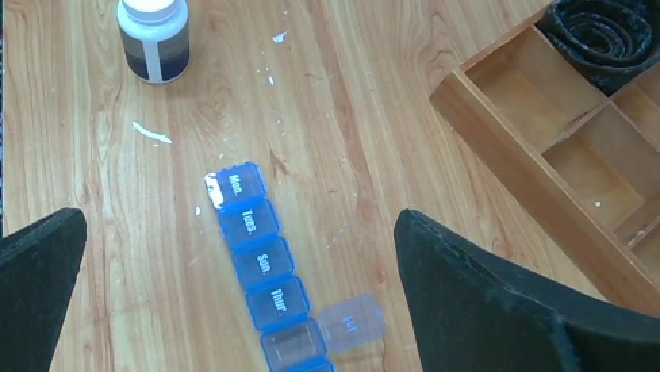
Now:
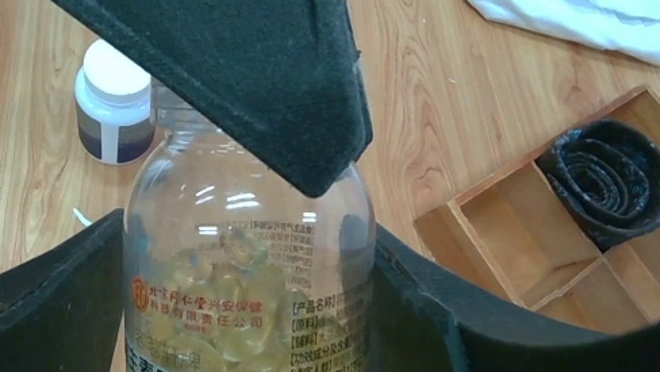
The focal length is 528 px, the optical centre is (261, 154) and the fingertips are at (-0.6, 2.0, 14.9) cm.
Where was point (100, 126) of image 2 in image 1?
[142, 44]
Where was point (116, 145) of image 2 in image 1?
[159, 62]
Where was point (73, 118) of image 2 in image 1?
[121, 51]
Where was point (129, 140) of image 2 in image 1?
[168, 55]
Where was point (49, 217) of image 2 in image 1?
[114, 131]
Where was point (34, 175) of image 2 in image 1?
[97, 100]
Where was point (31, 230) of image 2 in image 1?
[102, 143]
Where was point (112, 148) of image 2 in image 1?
[156, 65]
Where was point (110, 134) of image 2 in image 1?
[151, 51]
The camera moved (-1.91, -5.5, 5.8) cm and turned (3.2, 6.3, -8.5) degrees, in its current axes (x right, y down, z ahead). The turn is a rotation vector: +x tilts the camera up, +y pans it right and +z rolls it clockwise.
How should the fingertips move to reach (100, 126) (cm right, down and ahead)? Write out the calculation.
In image 1: (142, 44)
Lens distortion: small
With the camera's turn undone = (142, 44) rotated by (-3.2, -6.3, 8.5) degrees = (97, 51)
Disparity in y = 51 - 126 = -75 px
Pixels from centre = 51 - 154 = -103 px
Depth = (focal length * move down - pixels from centre * move ahead) / disparity = (528 * (-5.5) - (-103) * 5.8) / (-75) = (-2904 - (-597.4)) / (-75) = -2306.6 / (-75) = 30.8 cm
Right of the camera = (x - centre x) * depth / focal length = (100 - 261) * 30.8 / 528 = -9.4 cm
Down from the camera = (y - centre y) * depth / focal length = (126 - 154) * 30.8 / 528 = -1.6 cm
From the fingertips = (right, down, depth) - fingertips = (-9.4, -1.6, 30.8) - (-0.6, 2.0, 14.9) = (-8.8, -3.6, 15.9) cm
Would the fingertips close on that exact spot? no
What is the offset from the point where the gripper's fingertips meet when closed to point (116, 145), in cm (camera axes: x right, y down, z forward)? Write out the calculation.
In image 1: (159, 62)
Lens distortion: small
With the camera's turn undone = (159, 62) rotated by (-3.2, -6.3, 8.5) degrees = (112, 71)
Disparity in y = 71 - 145 = -74 px
Pixels from centre = 71 - 154 = -83 px
Depth = (focal length * move down - pixels from centre * move ahead) / disparity = (528 * (-5.5) - (-83) * 5.8) / (-74) = (-2904 - (-481.4)) / (-74) = -2422.6 / (-74) = 32.7 cm
Right of the camera = (x - centre x) * depth / focal length = (116 - 261) * 32.7 / 528 = -9.0 cm
Down from the camera = (y - centre y) * depth / focal length = (145 - 154) * 32.7 / 528 = -0.6 cm
From the fingertips = (right, down, depth) - fingertips = (-9.0, -0.6, 32.7) - (-0.6, 2.0, 14.9) = (-8.4, -2.6, 17.8) cm
Would the fingertips close on that exact spot? no
